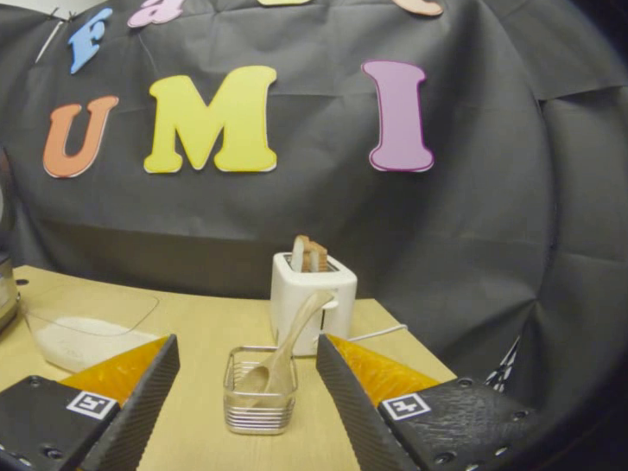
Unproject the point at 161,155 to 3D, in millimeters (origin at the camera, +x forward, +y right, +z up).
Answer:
(615, -374, 237)

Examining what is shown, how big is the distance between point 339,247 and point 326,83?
0.440 metres

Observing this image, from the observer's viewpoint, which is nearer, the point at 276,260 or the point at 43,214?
the point at 276,260

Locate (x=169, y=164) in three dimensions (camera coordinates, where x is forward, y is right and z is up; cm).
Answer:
(61.6, -34.7, 20.4)

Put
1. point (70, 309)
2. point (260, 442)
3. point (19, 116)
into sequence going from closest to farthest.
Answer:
point (260, 442) < point (70, 309) < point (19, 116)

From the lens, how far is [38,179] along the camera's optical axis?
1.976 feet

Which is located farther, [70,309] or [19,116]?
[19,116]

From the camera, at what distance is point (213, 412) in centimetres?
26.4

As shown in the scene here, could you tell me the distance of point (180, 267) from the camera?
2.124 ft

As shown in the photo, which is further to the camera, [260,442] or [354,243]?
[354,243]

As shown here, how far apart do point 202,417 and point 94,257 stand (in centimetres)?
66.7

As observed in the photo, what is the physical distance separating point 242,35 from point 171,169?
49.5 cm

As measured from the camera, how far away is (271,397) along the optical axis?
214 mm

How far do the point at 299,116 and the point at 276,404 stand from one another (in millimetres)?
614

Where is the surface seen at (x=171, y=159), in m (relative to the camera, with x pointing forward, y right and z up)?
(0.615, -0.342, 0.219)

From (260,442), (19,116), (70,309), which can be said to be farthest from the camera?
(19,116)

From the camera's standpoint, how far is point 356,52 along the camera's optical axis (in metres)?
0.581

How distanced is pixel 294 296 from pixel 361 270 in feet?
1.006

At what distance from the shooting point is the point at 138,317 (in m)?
0.486

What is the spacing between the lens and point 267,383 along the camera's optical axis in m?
0.234

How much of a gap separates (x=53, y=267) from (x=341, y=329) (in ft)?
3.109

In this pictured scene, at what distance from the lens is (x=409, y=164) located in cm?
57.8

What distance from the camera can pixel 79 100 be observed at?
0.608 meters
